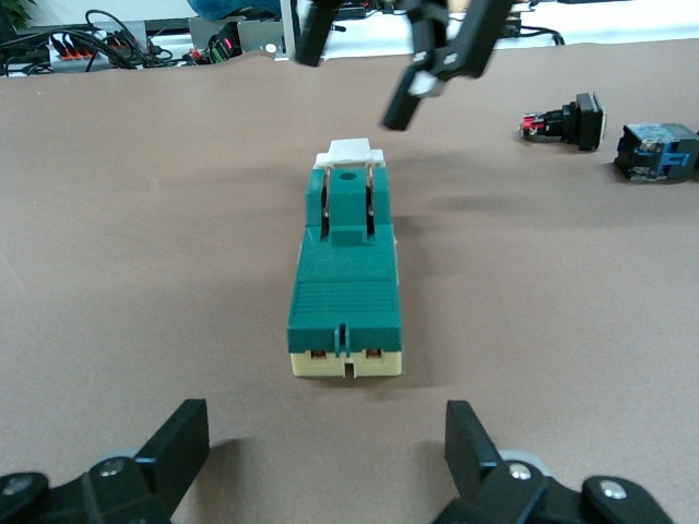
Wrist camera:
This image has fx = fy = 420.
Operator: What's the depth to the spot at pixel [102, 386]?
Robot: 173 mm
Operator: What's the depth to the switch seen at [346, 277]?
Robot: 175 mm
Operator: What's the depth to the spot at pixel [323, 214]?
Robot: 208 mm
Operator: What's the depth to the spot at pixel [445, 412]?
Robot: 157 mm
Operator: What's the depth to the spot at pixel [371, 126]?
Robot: 410 mm
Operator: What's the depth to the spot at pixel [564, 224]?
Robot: 257 mm
